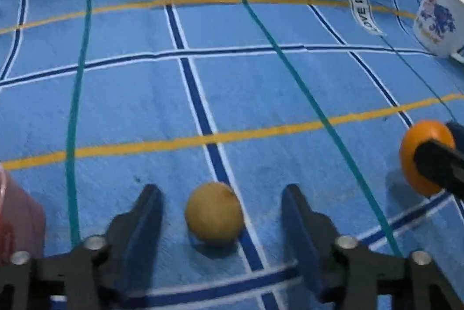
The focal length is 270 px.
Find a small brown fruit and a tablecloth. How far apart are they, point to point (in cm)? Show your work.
Small brown fruit: at (214, 215), depth ≈ 10.3 cm
Tablecloth: at (141, 95), depth ≈ 16.4 cm
Difference in the image plane ≈ 7.2 cm
Depth difference = 16.4 − 10.3 = 6.1 cm
Distance = √(difference in the image plane² + depth difference²) = √(7.2² + 6.1²) = 9.4 cm
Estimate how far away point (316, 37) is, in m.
0.232
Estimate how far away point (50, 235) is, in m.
0.102
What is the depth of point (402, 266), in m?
0.063
